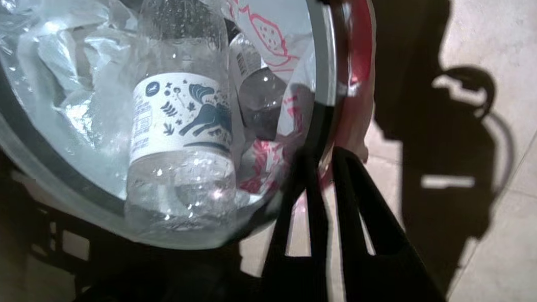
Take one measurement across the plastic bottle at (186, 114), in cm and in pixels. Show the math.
Real span ~ 5.8 cm
Opposite edges: (133, 113), (230, 116)
Span in the image = sqrt((230 - 133)**2 + (116 - 113)**2) = 97 px
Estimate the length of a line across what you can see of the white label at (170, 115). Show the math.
Real span ~ 5.8 cm
Opposite edges: (133, 120), (229, 109)
Span in the image = sqrt((229 - 133)**2 + (120 - 109)**2) = 97 px
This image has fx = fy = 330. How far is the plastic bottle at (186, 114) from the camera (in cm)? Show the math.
Distance = focal length * real span / span in the image = 330 * 5.8 / 97 = 19.7 cm
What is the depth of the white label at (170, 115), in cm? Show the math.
Distance = focal length * real span / span in the image = 330 * 5.8 / 97 = 19.7 cm
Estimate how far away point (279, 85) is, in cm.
18.6
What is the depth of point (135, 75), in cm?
20.2
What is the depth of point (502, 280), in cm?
49.9
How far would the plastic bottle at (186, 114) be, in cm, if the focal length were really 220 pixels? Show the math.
Distance = focal length * real span / span in the image = 220 * 5.8 / 97 = 13.2 cm
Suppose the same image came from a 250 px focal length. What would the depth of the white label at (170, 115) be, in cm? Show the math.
Distance = focal length * real span / span in the image = 250 * 5.8 / 97 = 14.9 cm
